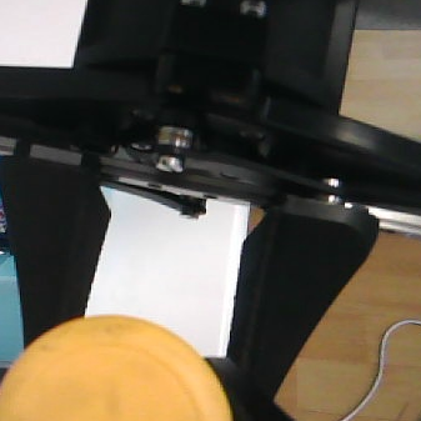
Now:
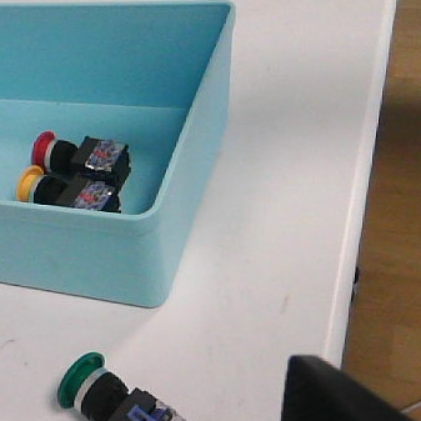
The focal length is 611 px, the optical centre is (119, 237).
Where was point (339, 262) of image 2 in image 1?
[224, 308]
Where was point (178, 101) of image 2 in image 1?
hidden
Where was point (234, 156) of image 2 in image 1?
[124, 211]
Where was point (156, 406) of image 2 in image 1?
out of view
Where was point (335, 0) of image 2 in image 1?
hidden
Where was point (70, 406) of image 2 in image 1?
out of view
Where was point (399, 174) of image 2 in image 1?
hidden
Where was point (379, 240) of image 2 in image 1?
hidden
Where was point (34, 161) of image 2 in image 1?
out of view
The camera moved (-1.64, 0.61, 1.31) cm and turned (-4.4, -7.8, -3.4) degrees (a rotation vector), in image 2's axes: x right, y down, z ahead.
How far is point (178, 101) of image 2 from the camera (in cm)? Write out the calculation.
In image 1: hidden, so can't triangulate
Depth ~ 55.8 cm
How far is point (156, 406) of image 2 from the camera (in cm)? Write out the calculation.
In image 1: out of view, so can't triangulate
Depth ~ 32.9 cm
